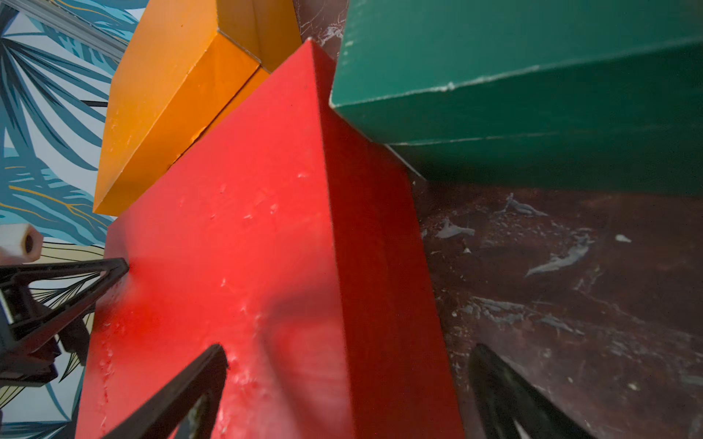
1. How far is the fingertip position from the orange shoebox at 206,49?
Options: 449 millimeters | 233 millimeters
233 millimeters
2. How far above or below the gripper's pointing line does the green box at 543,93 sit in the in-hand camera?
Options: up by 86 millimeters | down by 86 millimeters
up by 86 millimeters
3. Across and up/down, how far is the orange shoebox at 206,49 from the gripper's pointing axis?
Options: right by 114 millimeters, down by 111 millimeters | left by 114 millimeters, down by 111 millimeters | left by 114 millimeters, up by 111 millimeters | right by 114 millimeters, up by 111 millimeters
left by 114 millimeters, up by 111 millimeters
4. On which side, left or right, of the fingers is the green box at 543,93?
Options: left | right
right
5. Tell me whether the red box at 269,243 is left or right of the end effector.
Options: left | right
left
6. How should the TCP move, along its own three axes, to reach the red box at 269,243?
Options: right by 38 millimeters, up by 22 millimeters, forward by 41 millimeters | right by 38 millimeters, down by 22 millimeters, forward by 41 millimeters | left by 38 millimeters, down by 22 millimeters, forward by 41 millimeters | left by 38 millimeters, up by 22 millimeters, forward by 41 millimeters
left by 38 millimeters, up by 22 millimeters, forward by 41 millimeters
